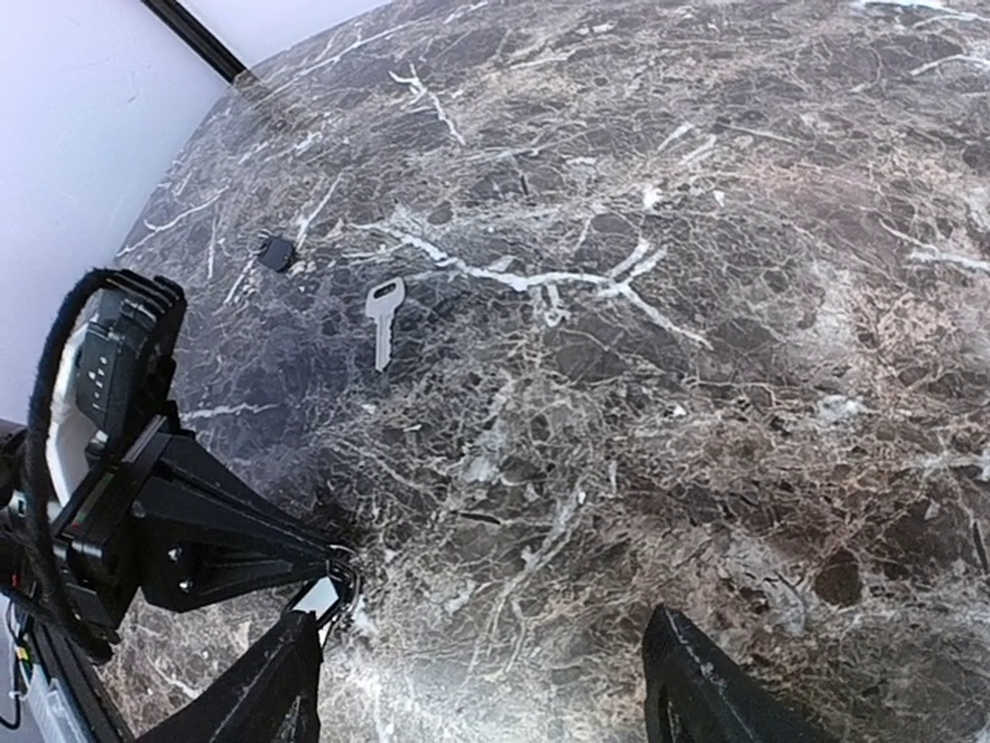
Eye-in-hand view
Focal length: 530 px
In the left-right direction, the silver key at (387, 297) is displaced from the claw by 5 cm to the left.
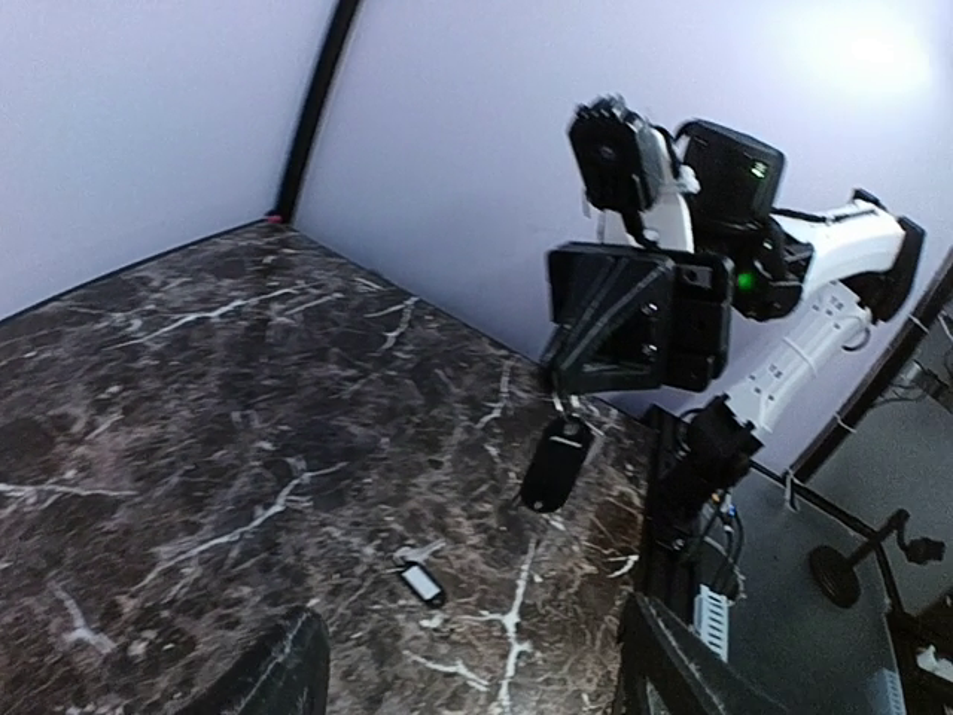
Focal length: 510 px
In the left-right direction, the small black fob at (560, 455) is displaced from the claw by 4 cm to the right.
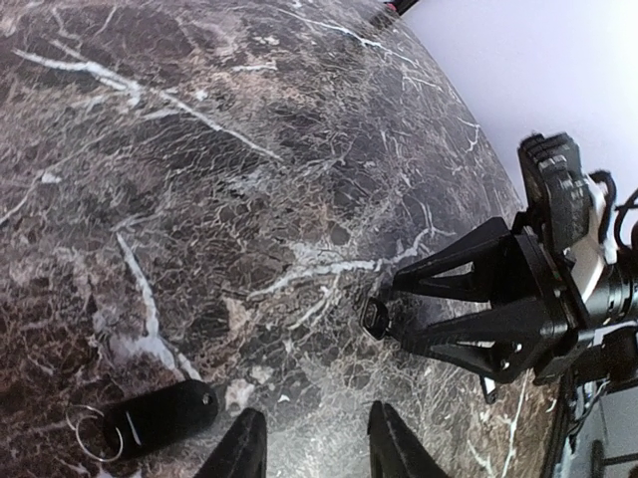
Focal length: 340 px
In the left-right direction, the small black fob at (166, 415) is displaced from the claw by 6 cm to the left.
